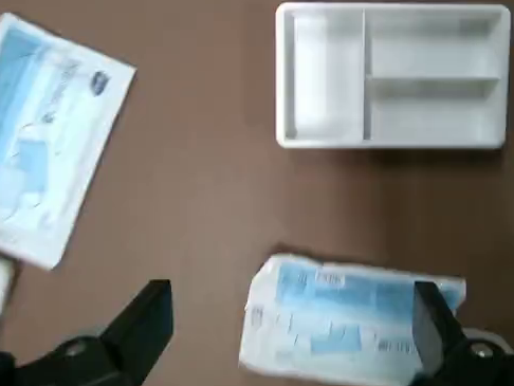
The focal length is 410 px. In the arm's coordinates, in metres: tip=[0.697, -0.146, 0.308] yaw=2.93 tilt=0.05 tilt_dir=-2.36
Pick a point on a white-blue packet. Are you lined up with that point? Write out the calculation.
White-blue packet: at (347, 323)
Spot straight below the gripper: (306, 176)
Error right in the picture ≈ 0.046 m
Error up in the picture ≈ -0.166 m
Picture right, in the arm's axes = (cos(yaw), sin(yaw)) = (cos(2.93), sin(2.93)) = (-0.978, 0.210)
Picture up, in the arm's axes = (-sin(yaw), cos(yaw)) = (-0.210, -0.978)
Move = error right · picture right + error up · picture up = 0.046 · (-0.978, 0.210) + (-0.166) · (-0.210, -0.978) = (-0.010, 0.172) m
Goal = tip + move = (0.697, -0.146) + (-0.010, 0.172) = (0.687, 0.026) m
Distance to move = √((-0.010)² + 0.172²) = 0.172 m
Lined up (within 0.02 m)? 0.172 ≥ 0.02, so no
